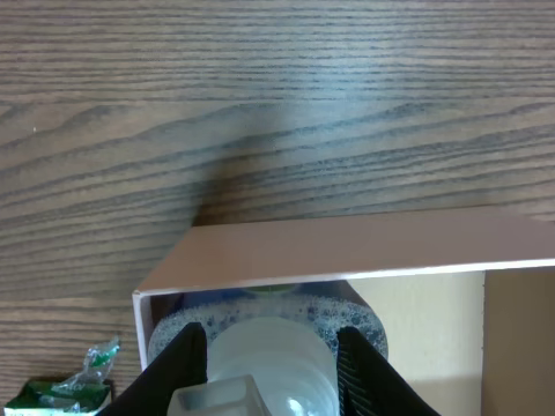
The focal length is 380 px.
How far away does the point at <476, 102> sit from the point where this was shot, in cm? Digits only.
22.0
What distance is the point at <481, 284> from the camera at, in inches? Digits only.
9.4
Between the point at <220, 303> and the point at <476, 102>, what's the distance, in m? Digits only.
0.192
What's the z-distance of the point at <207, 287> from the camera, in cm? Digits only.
13.2
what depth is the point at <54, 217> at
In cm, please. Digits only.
22.8
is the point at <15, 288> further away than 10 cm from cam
Yes
